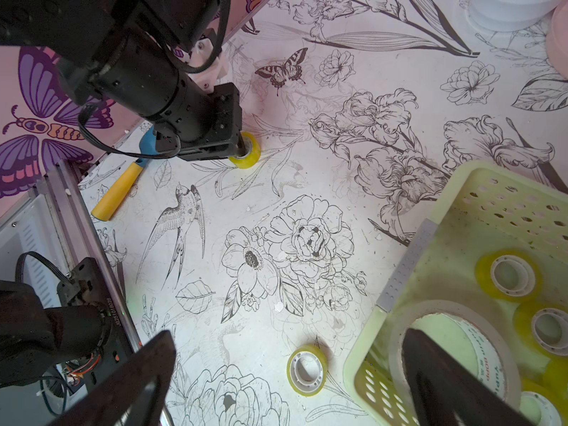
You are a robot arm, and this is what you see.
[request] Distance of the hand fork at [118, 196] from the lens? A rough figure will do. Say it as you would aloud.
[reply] forty centimetres
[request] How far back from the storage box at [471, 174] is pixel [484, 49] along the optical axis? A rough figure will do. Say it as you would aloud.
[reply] ten centimetres
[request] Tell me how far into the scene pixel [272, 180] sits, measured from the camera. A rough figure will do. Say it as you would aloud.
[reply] thirty-four centimetres
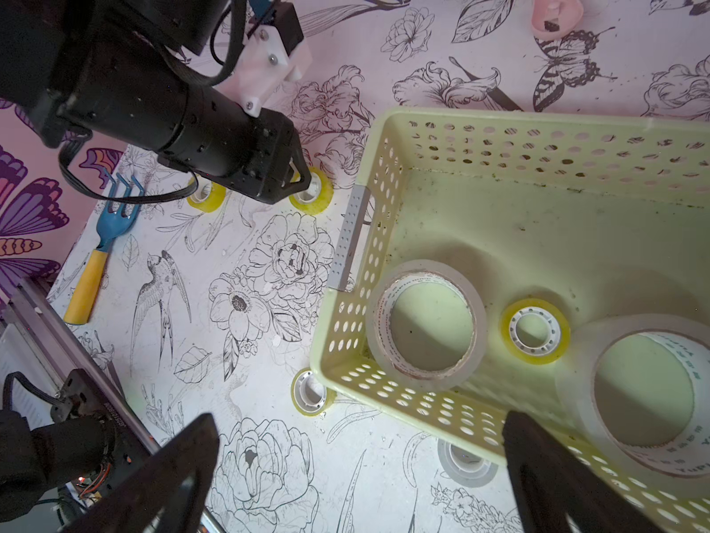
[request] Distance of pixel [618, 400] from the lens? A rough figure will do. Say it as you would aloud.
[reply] twenty-three centimetres
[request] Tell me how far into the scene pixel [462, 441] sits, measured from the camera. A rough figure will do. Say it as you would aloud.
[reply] nineteen centimetres
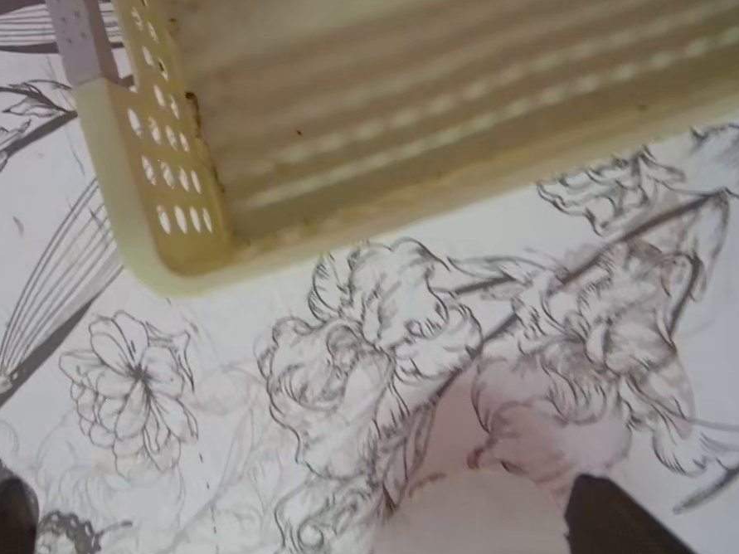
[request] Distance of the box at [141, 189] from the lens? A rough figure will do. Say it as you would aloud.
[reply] fifteen centimetres
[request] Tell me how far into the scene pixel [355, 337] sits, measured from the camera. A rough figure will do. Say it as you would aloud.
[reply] twenty-four centimetres
